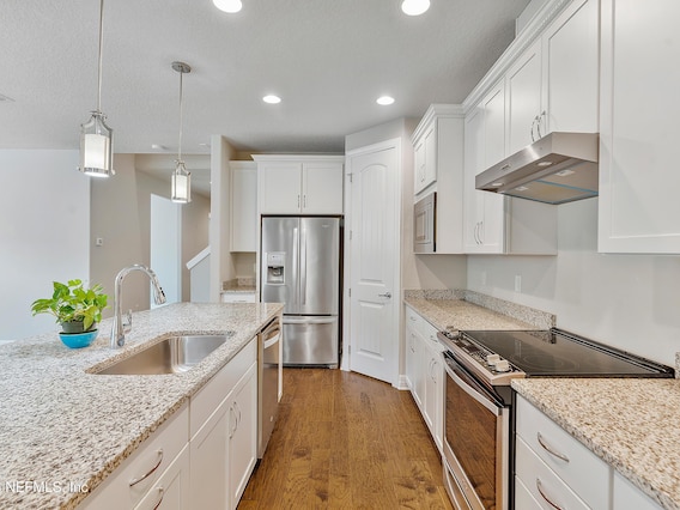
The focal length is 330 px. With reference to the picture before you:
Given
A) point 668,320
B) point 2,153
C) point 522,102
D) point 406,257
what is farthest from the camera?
point 2,153

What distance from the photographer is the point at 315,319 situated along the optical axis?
3.72m

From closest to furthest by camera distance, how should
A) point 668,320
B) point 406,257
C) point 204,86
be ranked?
point 668,320
point 204,86
point 406,257

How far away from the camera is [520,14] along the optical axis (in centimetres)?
184

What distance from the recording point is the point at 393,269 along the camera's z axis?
3.23m

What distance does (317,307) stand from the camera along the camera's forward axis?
3.72 m

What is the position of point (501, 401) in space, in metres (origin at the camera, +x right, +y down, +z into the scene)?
(0.58, 0.53, 1.17)

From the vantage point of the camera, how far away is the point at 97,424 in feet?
2.56

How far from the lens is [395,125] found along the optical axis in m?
3.31

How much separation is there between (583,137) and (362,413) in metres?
2.39

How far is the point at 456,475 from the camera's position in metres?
1.58

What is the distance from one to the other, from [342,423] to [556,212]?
6.76 feet

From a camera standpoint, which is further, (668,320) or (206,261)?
(206,261)

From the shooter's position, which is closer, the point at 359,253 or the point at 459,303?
the point at 459,303

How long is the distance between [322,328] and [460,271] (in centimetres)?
162

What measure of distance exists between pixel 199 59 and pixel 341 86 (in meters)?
1.07

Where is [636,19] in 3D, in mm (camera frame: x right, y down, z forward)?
(894, -710, 986)

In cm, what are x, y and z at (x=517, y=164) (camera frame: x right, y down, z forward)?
(73, -37, 135)

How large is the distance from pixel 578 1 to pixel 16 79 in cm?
377

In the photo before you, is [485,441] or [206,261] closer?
[485,441]

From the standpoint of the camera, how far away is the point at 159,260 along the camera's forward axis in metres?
7.24

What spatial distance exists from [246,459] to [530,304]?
1.88 metres

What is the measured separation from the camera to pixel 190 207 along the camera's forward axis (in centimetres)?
745
